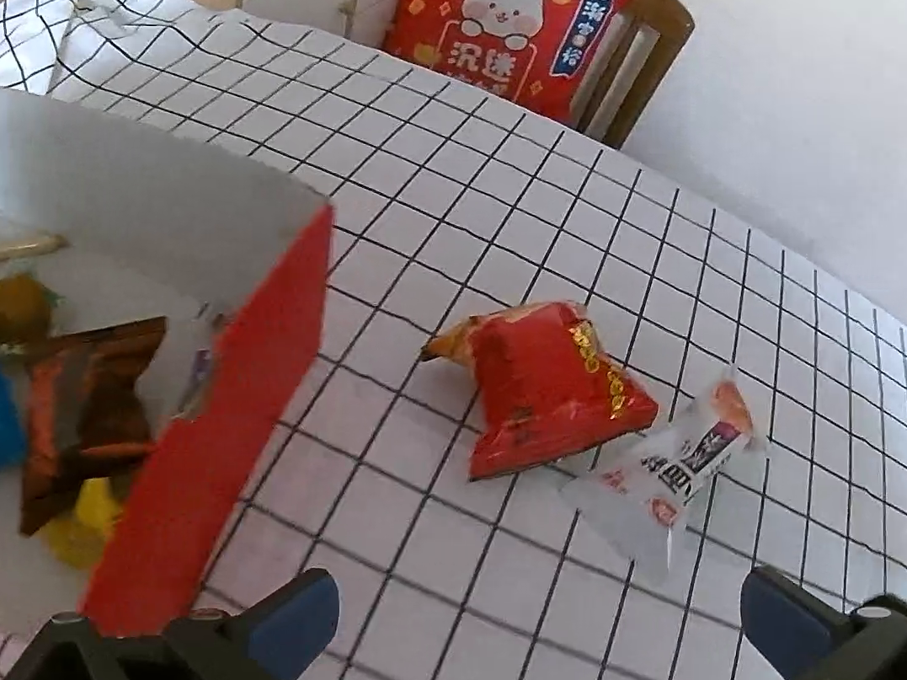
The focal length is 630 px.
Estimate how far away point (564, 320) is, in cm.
32.1
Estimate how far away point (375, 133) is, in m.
0.443
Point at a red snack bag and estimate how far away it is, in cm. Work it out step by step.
Position in the image: (554, 396)
Edges: (512, 308), (566, 455)
Size in pixels = √((566 - 512)² + (455 - 308)²) = 157 px
True size ≈ 7.9 cm
Distance = focal length · true size / size in pixels = 630 · 7.9 / 157 = 31.7 cm
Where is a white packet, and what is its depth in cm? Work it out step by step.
Position in the image: (638, 499)
Edges: (606, 538), (757, 430)
Size in pixels = √((757 - 606)² + (538 - 430)²) = 186 px
True size ≈ 10.4 cm
Distance = focal length · true size / size in pixels = 630 · 10.4 / 186 = 35.2 cm
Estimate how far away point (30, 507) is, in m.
0.209
